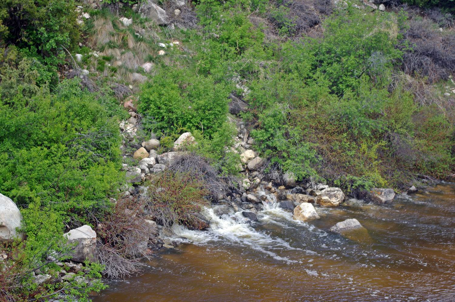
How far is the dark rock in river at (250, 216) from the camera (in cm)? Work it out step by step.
Edges: (241, 211), (257, 220)
Real size ≈ 42.2 cm
Size in the image = √((257 − 241)² + (220 − 211)²) = 18 px
Focal length ≈ 380 px
Depth = focal length × real size / size in the image = 380 × 42.2 / 18 = 890.9 cm
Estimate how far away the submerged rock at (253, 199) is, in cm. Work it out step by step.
Edges: (246, 197), (261, 201)
Real size ≈ 39.3 cm
Size in the image = √((261 − 246)² + (201 − 197)²) = 16 px
Depth = focal length × real size / size in the image = 380 × 39.3 / 16 = 933.4 cm
